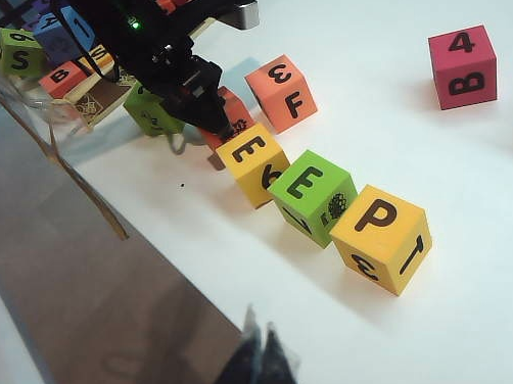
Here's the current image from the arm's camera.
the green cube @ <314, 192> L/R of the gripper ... right
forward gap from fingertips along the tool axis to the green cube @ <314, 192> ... 23.6 cm
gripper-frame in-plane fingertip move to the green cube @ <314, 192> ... right by 1.1 cm / down by 13.3 cm
